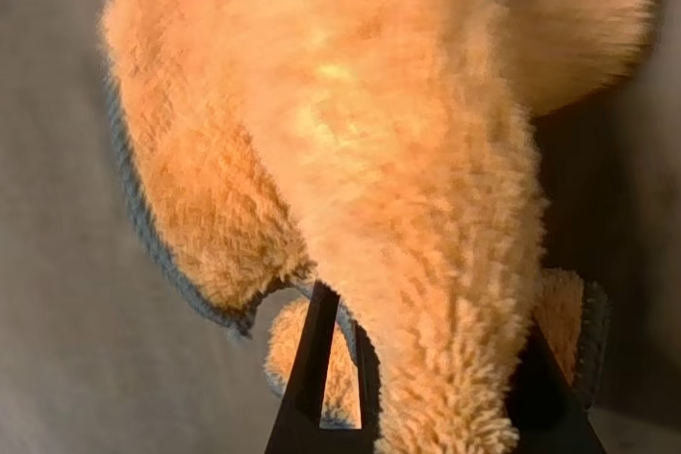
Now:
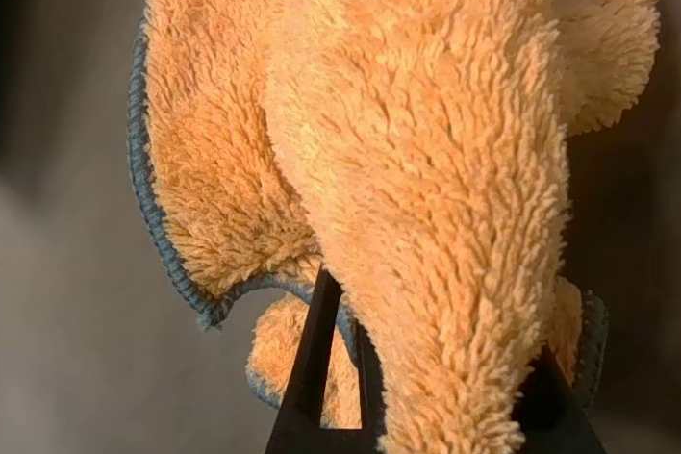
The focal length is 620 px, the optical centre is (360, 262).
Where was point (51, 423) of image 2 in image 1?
[32, 417]
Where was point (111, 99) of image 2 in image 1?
out of view
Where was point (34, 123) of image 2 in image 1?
out of view
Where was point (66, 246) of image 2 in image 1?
out of view
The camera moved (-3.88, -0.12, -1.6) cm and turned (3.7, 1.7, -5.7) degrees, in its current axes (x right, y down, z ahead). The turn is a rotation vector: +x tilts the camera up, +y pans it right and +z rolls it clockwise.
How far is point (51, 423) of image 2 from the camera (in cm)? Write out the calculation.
Same point in image 1: (32, 417)
Lens distortion: small
With the camera's turn undone = (32, 417) rotated by (-3.7, -1.7, 5.7) degrees = (-14, 428)
Shift in x = -14 - 51 = -65 px
Pixels from centre = -14 - 360 = -374 px
Depth = (focal length * move right - pixels from centre * move ahead) / shift = (620 * (-3.88) - (-374) * (-1.6)) / (-65) = (-2405.6 - 598.4) / (-65) = -3004 / (-65) = 46.2 cm
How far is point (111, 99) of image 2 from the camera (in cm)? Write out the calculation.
Same point in image 1: out of view, so can't triangulate
Depth by eye ~ 24.5 cm
